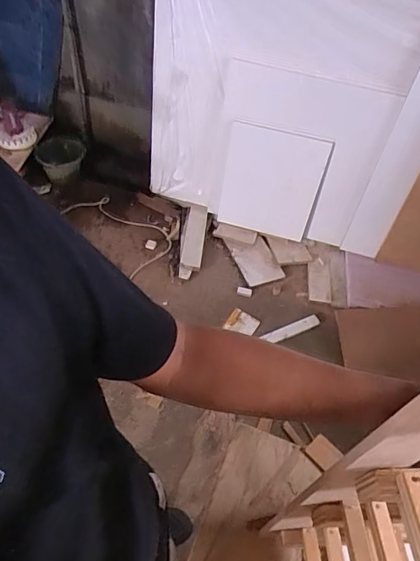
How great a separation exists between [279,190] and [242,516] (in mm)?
1462

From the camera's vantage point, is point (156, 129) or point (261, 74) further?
point (156, 129)

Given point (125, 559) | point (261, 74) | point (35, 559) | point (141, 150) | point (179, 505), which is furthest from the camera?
point (141, 150)

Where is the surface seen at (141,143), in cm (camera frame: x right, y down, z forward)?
(-34.1, -67.9, 209.8)

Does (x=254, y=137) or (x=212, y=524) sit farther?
(x=254, y=137)

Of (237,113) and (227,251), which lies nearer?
(237,113)

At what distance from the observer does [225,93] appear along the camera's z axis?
1.708m

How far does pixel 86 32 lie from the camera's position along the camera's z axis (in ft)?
6.193

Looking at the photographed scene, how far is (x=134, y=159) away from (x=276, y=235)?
857mm

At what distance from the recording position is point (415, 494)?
1.067 feet

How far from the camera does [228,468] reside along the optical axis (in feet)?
2.375

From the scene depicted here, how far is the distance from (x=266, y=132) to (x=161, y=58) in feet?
1.703

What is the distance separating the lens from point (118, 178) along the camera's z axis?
2.382 meters

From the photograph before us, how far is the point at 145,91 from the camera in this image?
1.885m

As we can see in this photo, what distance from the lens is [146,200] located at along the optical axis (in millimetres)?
2120

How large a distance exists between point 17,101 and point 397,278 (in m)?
2.036

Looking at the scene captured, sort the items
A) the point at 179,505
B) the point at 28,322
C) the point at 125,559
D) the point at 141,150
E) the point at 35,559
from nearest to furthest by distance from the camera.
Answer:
the point at 28,322 → the point at 35,559 → the point at 125,559 → the point at 179,505 → the point at 141,150

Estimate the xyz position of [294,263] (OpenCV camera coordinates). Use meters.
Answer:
(0.392, -0.079, 1.974)

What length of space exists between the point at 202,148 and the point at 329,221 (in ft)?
2.382

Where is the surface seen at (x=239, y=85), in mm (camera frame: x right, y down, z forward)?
(120, -780, 1696)

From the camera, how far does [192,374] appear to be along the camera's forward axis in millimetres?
434

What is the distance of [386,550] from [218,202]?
5.657 feet

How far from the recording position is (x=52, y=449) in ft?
1.028
